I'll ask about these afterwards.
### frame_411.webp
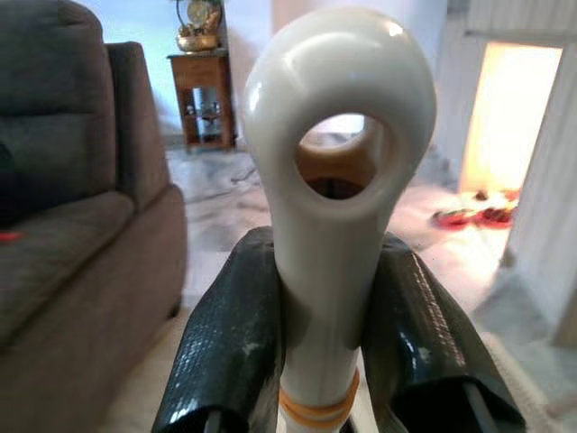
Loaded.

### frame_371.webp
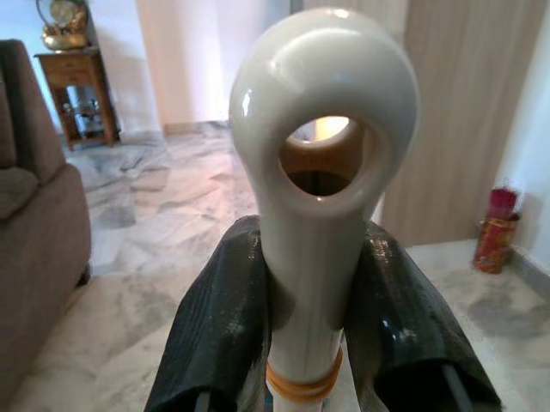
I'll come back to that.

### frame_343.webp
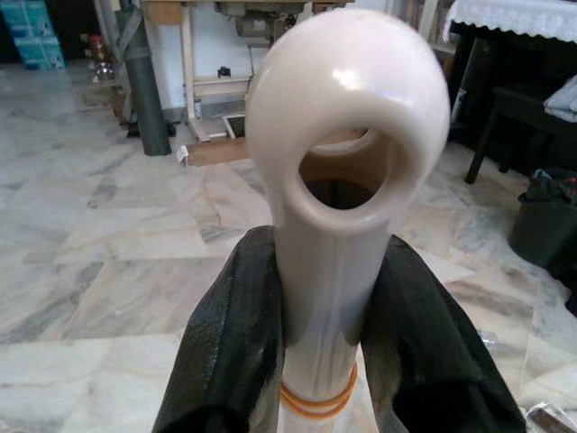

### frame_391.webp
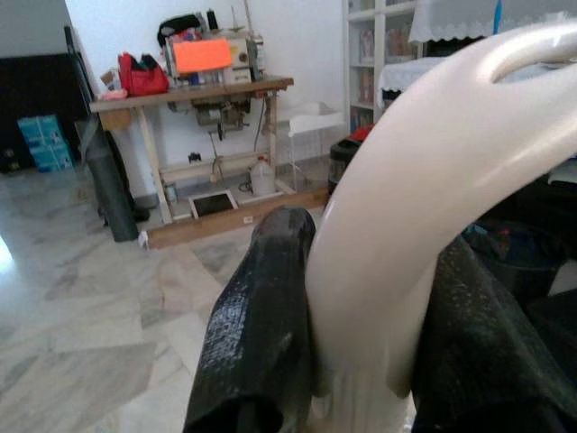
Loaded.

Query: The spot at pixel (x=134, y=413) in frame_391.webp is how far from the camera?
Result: 1002 mm.
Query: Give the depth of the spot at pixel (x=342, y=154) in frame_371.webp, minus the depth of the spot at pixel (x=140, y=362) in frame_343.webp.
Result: -860 mm.
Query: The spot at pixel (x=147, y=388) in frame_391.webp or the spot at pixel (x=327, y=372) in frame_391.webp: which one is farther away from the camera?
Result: The spot at pixel (x=147, y=388) in frame_391.webp.
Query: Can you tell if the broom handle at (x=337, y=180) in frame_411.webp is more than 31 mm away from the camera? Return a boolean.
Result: True
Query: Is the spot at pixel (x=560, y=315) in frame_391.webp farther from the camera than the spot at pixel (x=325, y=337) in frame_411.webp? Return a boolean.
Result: True
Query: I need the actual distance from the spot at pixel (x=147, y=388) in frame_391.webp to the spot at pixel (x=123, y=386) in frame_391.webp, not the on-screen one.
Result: 79 mm.
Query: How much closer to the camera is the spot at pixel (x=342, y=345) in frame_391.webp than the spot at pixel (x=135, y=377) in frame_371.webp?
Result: 882 mm.
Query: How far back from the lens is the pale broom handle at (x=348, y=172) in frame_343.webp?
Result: 65 mm.
